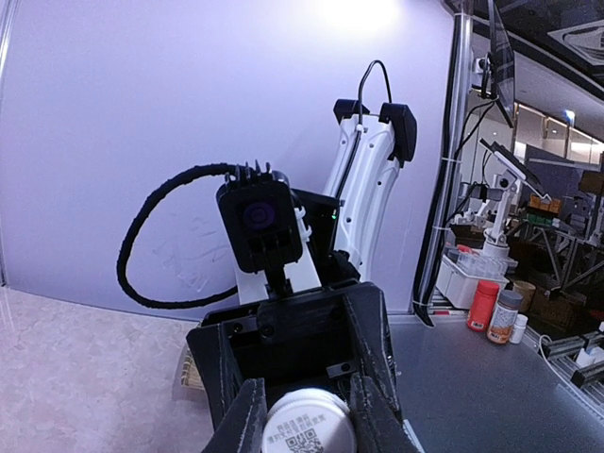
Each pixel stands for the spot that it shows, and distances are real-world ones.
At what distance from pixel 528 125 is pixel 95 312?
4551 mm

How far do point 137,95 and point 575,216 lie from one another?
13.367 feet

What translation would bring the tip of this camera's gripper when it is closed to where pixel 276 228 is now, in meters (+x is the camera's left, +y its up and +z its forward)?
(0.014, 0.050, 0.067)

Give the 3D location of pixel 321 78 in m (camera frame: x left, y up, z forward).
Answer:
(-0.034, 0.280, 0.590)

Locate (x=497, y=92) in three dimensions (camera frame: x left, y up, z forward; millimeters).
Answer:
(-348, 242, 494)

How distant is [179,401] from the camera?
37.8 cm

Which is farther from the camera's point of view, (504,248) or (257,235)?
(504,248)

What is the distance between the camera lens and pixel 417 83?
0.614m

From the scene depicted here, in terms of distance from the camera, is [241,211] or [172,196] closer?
[241,211]

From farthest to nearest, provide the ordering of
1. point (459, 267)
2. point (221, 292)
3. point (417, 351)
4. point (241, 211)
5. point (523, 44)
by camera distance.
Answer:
point (523, 44) → point (459, 267) → point (221, 292) → point (417, 351) → point (241, 211)

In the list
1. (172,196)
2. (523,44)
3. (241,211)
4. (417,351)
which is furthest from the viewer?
(523,44)

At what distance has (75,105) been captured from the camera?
0.536 metres

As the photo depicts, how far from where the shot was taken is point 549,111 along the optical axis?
3.365m

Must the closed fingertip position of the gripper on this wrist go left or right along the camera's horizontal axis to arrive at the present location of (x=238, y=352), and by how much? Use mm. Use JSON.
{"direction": "left", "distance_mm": 38}

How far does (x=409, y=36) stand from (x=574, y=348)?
2.550 feet

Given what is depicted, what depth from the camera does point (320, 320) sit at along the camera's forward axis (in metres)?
0.177

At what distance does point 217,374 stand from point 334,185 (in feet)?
0.839

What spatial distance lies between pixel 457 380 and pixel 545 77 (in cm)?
454.3

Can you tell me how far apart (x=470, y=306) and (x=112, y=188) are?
0.852 metres

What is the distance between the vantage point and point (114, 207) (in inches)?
23.50

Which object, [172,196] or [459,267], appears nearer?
[172,196]

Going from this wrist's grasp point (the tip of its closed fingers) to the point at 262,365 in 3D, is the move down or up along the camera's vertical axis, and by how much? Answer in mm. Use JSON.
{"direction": "down", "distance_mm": 28}

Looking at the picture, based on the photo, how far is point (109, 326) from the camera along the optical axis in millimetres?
508

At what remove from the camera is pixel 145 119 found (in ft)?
1.857

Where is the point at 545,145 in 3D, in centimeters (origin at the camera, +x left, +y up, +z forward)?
(-315.0, 105.7, 346.9)

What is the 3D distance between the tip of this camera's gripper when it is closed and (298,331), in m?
0.081

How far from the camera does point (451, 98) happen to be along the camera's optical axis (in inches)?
24.21
